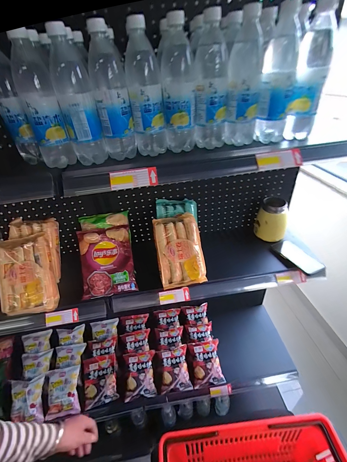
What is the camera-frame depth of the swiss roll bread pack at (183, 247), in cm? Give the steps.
Opposite edges: (173, 216), (186, 286)
True size across the view: about 21.8 cm
Apparent size = sqrt((186 - 173)^2 + (286 - 216)^2) = 71 px
Focal length: about 230 px
Depth = focal length * true size / apparent size = 230 * 21.8 / 71 = 70.6 cm
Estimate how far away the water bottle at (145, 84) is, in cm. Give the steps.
Opposite edges: (133, 13), (155, 156)
True size across the view: about 29.5 cm
Apparent size = sqrt((155 - 133)^2 + (156 - 13)^2) = 145 px
Depth = focal length * true size / apparent size = 230 * 29.5 / 145 = 46.8 cm
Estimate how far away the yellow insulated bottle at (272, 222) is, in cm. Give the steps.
Opposite edges: (271, 196), (271, 243)
True size across the view: about 16.9 cm
Apparent size = 243 - 196 = 47 px
Depth = focal length * true size / apparent size = 230 * 16.9 / 47 = 82.7 cm
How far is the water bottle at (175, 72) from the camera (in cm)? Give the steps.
Opposite edges: (173, 10), (181, 152)
True size across the view: about 28.7 cm
Apparent size = sqrt((181 - 173)^2 + (152 - 10)^2) = 142 px
Depth = focal length * true size / apparent size = 230 * 28.7 / 142 = 46.5 cm
